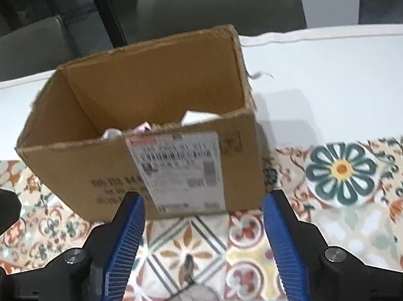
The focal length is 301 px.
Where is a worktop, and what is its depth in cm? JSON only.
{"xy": [369, 96], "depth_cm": 39.7}
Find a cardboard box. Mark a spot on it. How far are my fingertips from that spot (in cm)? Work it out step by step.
Where the fingertips would meet: pixel (205, 201), depth ≈ 12.9 cm
Cardboard box: pixel (151, 135), depth ≈ 22.8 cm
Forward = object depth - fingertip depth = 22.8 - 12.9 = 9.9 cm
Right of the fingertips ≈ -4.1 cm
Down from the fingertips ≈ -2.5 cm
Distance = √(forward² + right² + down²) = √(9.9² + (-4.1)² + (-2.5)²) = 11.0 cm
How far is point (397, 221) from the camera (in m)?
0.261
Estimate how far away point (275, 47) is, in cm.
53.6
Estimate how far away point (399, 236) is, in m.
0.249
